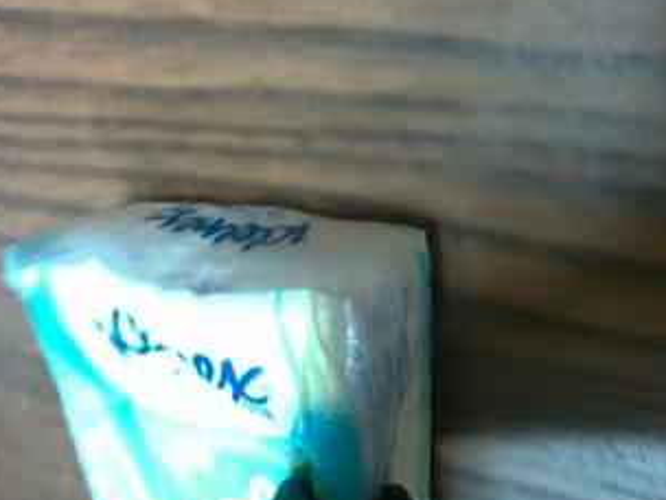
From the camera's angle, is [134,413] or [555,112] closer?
[555,112]

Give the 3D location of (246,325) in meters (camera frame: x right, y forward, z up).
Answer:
(-0.010, 0.083, -0.009)

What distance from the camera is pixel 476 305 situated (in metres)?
0.093

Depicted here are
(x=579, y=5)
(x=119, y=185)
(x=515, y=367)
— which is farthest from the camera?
(x=119, y=185)

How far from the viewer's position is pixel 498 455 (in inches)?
3.97

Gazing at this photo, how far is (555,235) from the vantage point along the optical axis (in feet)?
0.276

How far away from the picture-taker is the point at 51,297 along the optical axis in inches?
3.87

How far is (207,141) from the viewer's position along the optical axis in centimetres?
10.3

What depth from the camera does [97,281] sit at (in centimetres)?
9.3

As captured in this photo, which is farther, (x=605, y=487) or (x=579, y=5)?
(x=605, y=487)

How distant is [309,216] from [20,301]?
2.81 inches

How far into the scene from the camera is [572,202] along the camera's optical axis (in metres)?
0.081

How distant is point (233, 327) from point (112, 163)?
43mm

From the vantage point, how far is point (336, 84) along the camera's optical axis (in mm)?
89

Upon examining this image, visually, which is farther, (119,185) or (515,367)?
(119,185)

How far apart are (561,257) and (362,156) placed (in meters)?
0.028

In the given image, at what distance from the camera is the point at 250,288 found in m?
0.083

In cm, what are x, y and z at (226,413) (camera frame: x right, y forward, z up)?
(-1.3, 8.9, -2.0)

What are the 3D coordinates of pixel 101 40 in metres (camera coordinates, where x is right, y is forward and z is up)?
(-0.033, 0.104, 0.030)

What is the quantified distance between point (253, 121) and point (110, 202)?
1.30 inches

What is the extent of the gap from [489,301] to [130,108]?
59 millimetres

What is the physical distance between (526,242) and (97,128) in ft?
0.221

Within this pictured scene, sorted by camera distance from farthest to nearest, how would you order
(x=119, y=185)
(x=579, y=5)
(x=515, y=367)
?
(x=119, y=185), (x=515, y=367), (x=579, y=5)
